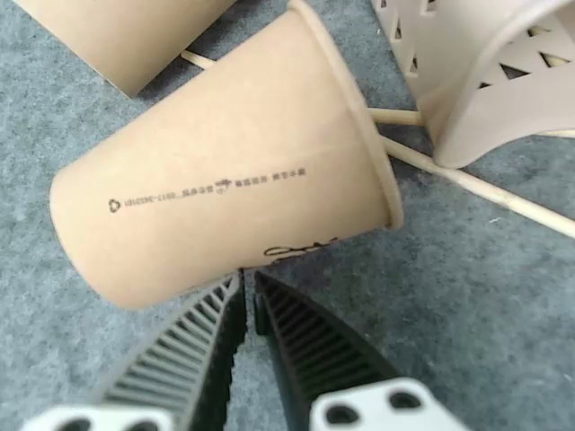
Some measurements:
From where this photo was taken, how far away is point (512,65) in inches?
=> 5.8 in.
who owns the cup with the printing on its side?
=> I can't tell who owns it from a photo.
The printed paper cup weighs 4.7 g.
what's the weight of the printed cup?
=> 4.7 g
how far away is the paper cup at (225,180) from point (198,180)
Answer in inches.
=> 0.3 in.
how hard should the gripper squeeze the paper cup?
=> Use a light grip, since the thin paper wall can crush easily.
What distance is point (252,14) from the camera at in inches?
=> 6.9 in.
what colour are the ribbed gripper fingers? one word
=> Black
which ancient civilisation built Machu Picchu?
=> The Inca built Machu Picchu in the 15th century.
